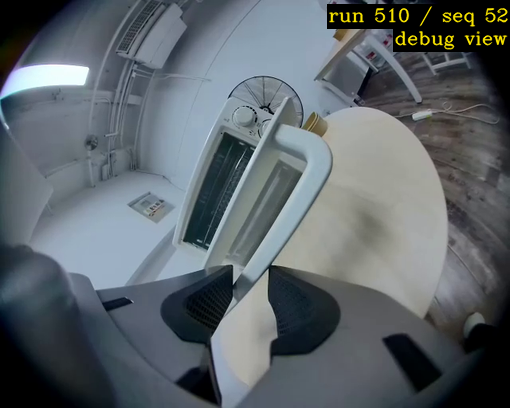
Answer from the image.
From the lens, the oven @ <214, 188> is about 11.2 in away.
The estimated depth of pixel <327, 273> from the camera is 5.3 in.
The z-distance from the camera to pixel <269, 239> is 3.6 in.
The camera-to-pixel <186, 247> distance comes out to 12.3 in.
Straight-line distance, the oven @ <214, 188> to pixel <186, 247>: 7.7 in.
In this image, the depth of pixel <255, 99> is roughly 36.9 in.
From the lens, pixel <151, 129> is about 56.1 in away.
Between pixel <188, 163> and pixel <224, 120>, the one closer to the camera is pixel <224, 120>.
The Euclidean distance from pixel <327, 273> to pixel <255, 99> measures 54.7 in.
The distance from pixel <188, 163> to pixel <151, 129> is 36.6 in.
